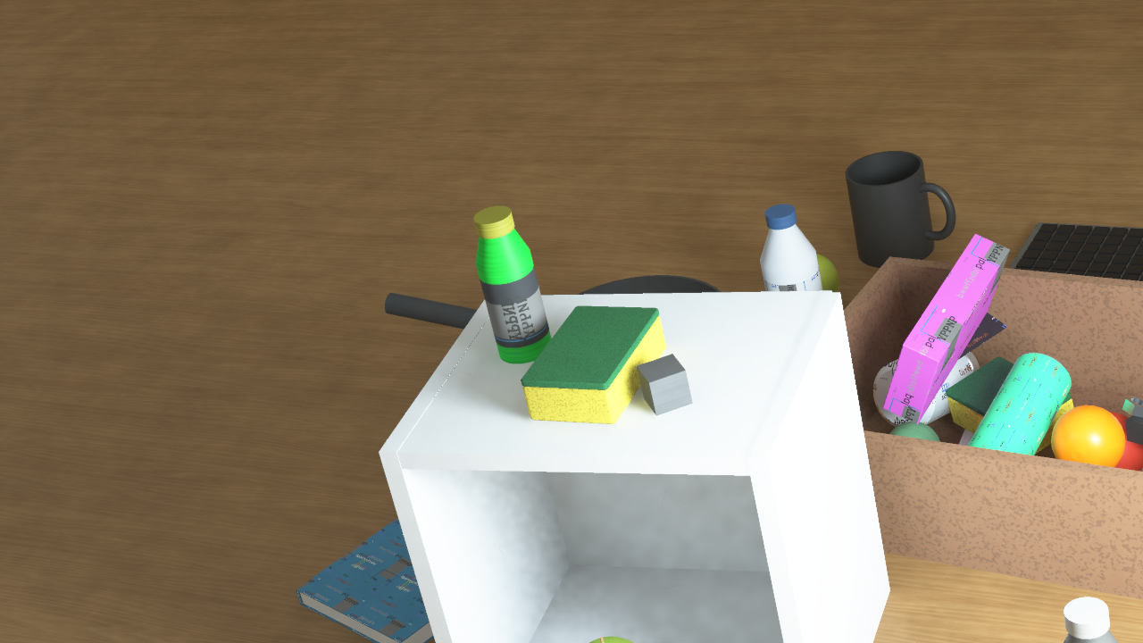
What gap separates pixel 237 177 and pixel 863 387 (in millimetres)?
1166

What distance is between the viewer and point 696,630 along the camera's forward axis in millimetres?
1818

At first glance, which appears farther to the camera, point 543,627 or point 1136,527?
point 543,627

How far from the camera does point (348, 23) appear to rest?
3358 millimetres

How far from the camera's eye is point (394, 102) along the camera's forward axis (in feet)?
9.955

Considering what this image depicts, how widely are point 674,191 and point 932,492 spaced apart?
857 mm

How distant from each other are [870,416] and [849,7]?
1068mm

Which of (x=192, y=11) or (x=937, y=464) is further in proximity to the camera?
(x=192, y=11)

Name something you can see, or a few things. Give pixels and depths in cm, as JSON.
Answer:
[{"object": "box", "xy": [945, 329], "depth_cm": 188.7}, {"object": "sponge", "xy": [593, 364], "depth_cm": 160.3}]

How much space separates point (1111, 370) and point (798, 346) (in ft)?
1.645

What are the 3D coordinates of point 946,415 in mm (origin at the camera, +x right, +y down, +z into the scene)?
(358, 90, 2045)

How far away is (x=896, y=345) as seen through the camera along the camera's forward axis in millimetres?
2101

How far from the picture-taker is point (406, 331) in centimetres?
242.7

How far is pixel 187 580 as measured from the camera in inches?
81.73

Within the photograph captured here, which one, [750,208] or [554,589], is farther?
[750,208]

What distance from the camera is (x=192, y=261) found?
2.711 m

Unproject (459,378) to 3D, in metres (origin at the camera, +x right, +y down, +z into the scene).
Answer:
(-0.089, 0.045, 1.703)

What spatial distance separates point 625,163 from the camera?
269.5 cm
